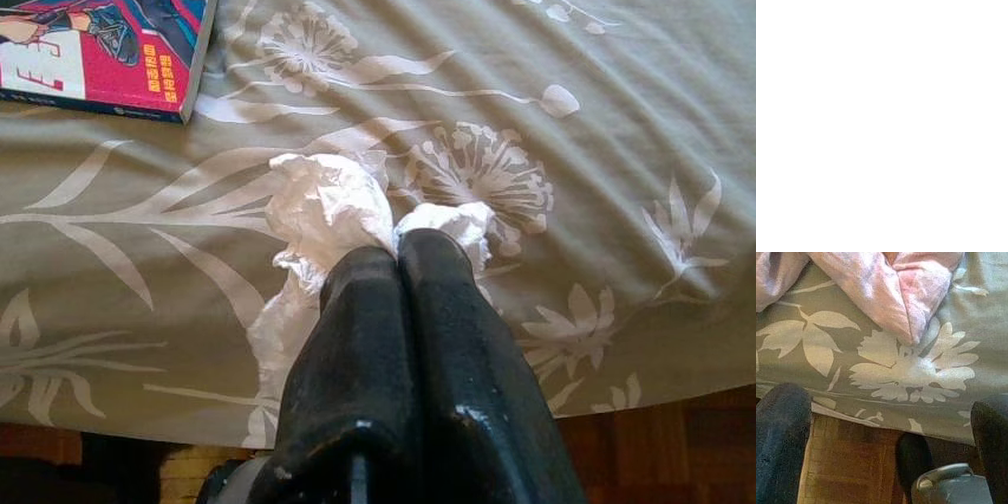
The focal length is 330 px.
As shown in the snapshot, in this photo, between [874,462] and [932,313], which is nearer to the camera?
[932,313]

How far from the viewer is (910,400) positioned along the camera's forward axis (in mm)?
309

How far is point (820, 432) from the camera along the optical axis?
66.0 cm

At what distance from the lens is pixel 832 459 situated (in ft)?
2.148

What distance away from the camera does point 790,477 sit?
2.89 inches

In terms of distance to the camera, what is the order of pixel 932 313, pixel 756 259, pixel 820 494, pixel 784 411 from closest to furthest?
pixel 784 411 → pixel 756 259 → pixel 932 313 → pixel 820 494

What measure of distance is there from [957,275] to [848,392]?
14.2 centimetres

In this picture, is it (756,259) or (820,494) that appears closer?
(756,259)

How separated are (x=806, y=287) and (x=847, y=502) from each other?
1.672 feet

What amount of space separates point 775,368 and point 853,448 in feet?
1.333

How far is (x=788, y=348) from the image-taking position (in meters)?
0.271

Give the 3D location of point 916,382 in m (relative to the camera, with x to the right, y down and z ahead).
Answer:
(0.030, 0.004, 0.287)

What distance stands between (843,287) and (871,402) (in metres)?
0.158

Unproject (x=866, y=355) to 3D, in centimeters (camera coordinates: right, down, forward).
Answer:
(-1.3, -1.8, 27.5)

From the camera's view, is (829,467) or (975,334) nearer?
(975,334)

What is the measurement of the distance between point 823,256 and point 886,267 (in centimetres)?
4.4

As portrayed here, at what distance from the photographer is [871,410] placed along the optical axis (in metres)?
0.374

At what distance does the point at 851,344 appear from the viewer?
0.269 m

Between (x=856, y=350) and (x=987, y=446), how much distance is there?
19.0 cm

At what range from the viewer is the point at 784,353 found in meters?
0.274

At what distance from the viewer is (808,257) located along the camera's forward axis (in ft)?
0.762

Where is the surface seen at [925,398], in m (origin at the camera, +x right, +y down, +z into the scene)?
(0.039, 0.019, 0.305)

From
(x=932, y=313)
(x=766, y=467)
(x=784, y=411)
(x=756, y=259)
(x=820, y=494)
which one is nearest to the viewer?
(x=766, y=467)
